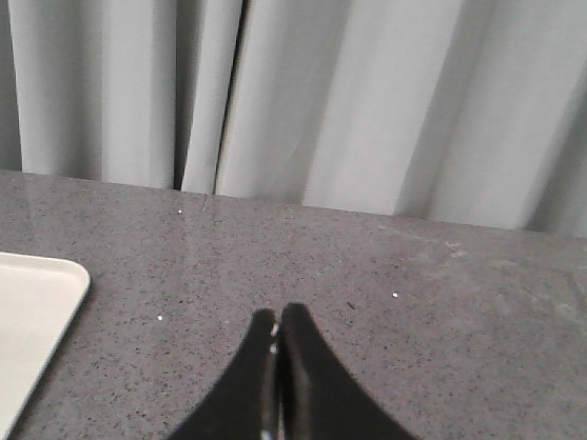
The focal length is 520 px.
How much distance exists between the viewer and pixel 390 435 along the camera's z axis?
6.8 cm

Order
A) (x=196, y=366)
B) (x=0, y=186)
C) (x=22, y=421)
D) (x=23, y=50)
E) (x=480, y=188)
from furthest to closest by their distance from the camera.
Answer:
(x=480, y=188) → (x=0, y=186) → (x=23, y=50) → (x=196, y=366) → (x=22, y=421)

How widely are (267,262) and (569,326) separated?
310 millimetres

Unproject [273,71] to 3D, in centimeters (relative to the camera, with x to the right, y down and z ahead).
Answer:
(-2.3, -17.0, 58.7)

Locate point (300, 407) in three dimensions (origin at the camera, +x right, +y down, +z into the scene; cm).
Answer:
(0.1, 2.8, 7.8)

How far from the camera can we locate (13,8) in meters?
0.542

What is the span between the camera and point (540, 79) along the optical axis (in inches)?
24.10

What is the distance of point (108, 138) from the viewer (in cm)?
64.7

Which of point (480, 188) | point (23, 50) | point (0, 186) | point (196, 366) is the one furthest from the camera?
point (480, 188)

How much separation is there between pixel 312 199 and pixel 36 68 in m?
0.376

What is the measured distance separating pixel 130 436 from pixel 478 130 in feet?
1.738

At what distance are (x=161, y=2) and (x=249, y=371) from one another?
1.776 ft

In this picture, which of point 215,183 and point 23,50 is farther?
point 215,183

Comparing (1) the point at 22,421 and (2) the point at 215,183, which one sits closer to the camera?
(1) the point at 22,421

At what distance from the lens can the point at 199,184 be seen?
0.661m

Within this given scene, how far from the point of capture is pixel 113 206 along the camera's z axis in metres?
0.605

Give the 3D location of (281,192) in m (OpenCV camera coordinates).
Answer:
(-0.016, -0.038, 0.698)

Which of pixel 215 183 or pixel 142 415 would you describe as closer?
pixel 142 415

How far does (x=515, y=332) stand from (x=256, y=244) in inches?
10.84

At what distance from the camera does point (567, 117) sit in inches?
24.55

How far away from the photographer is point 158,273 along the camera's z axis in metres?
0.513

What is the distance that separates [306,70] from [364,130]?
0.104 meters

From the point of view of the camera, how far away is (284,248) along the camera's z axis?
22.92 inches
